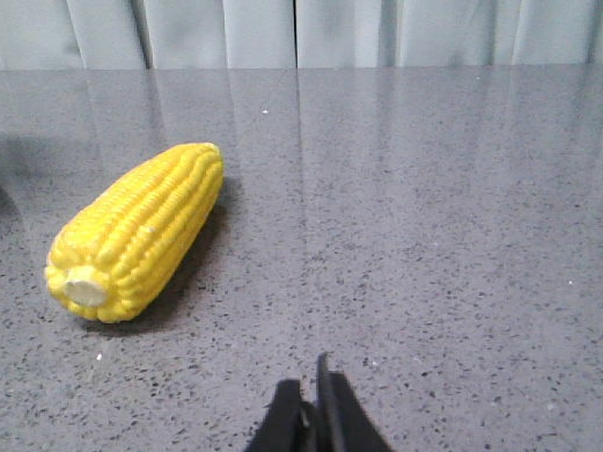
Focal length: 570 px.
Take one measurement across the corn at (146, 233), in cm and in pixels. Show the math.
Real size ≈ 5.3 cm
Opposite edges: (105, 191), (177, 264)
Size in the image = √((177 − 105)² + (264 − 191)²) = 103 px
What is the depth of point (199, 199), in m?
0.309
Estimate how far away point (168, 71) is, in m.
0.736
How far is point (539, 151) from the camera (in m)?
0.437
